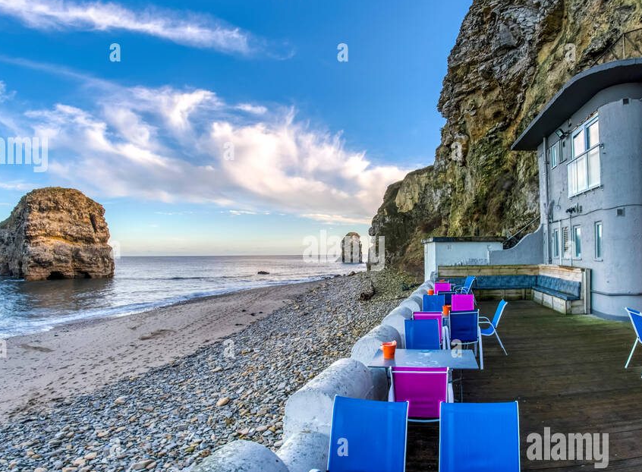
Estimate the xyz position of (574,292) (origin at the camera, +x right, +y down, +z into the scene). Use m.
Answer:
(7.73, 1.74, 12.15)

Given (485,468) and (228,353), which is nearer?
(485,468)

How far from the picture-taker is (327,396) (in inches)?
145

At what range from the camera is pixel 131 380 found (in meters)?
10.8

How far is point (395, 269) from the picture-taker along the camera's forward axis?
43553 millimetres

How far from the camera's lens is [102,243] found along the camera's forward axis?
2705 inches

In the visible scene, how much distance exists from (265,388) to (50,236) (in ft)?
210

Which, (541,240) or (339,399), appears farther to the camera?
(541,240)

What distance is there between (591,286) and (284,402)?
9.90m

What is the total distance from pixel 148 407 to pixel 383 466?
696 centimetres

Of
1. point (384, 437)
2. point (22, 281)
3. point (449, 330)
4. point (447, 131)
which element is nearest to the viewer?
point (384, 437)

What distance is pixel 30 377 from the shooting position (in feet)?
39.8

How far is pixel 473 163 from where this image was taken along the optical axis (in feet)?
92.4

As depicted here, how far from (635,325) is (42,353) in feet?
59.2

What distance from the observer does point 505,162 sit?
1019 inches

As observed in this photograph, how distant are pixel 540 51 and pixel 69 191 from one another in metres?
65.7

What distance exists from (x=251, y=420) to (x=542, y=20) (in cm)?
2741

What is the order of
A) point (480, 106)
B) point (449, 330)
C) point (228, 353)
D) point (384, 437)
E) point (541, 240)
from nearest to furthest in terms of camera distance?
1. point (384, 437)
2. point (449, 330)
3. point (228, 353)
4. point (541, 240)
5. point (480, 106)

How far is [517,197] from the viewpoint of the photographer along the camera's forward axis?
23853mm

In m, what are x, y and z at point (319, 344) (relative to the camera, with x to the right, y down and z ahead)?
(-0.03, 3.14, 11.71)

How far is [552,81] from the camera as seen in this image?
21852 mm

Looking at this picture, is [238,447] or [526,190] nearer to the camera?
[238,447]

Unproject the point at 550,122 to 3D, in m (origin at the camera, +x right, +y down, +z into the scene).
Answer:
(8.03, -3.87, 14.71)
